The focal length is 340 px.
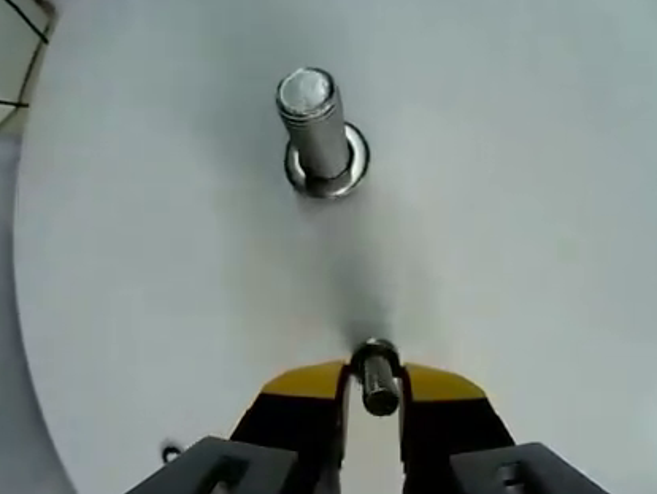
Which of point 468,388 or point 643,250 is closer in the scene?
point 468,388

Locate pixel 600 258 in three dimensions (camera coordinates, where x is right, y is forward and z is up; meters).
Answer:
(0.140, 0.134, -0.009)

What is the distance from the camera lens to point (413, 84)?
0.16m

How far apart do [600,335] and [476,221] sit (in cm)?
9.4

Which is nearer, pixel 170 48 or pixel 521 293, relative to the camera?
pixel 521 293

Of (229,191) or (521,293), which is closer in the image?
(521,293)

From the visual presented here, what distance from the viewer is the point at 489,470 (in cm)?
5.3

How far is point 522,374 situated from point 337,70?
0.596ft

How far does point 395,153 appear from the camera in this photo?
0.505ft

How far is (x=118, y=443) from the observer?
5.79 inches

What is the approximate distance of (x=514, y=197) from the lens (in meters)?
0.14

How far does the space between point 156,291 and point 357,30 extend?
0.18 m

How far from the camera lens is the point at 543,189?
143 millimetres

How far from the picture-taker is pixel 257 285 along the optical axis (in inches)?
5.98

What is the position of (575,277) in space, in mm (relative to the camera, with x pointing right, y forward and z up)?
(121, 135, -18)

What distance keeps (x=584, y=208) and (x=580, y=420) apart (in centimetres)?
11.4

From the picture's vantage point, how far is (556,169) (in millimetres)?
144

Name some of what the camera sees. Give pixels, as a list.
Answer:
- small bolt (378,380)
